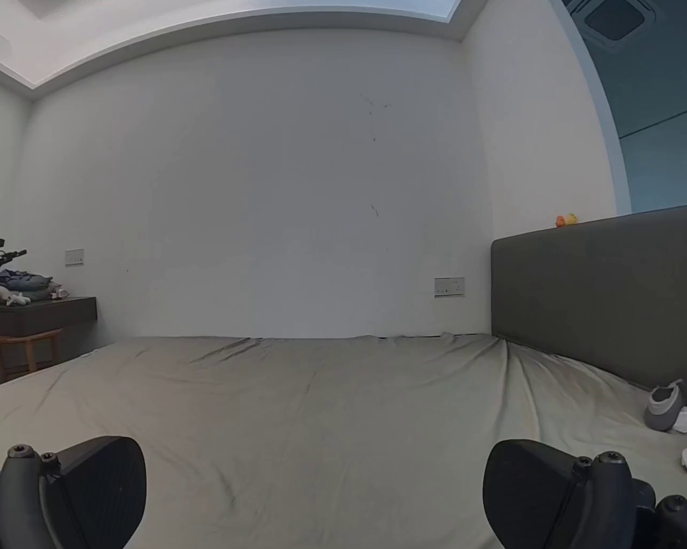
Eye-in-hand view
Tell me how far it is between the spot at pixel [412, 173] and the spot at pixel [363, 210]. [feet] No need to be exact. Just the number. Answer: 1
Tell me how far it is between the spot at pixel [282, 72] and the spot at pixel [165, 293]. [feet] No need to be exact. Just the number. Answer: 5
Tell me how far it is between the spot at pixel [147, 277] and the spot at pixel [546, 177]. [feet] No need to be exact. Just the number. Answer: 7
Given the spot at pixel [147, 277] and the spot at pixel [546, 177], return the one farther from the camera. Answer: spot at pixel [147, 277]
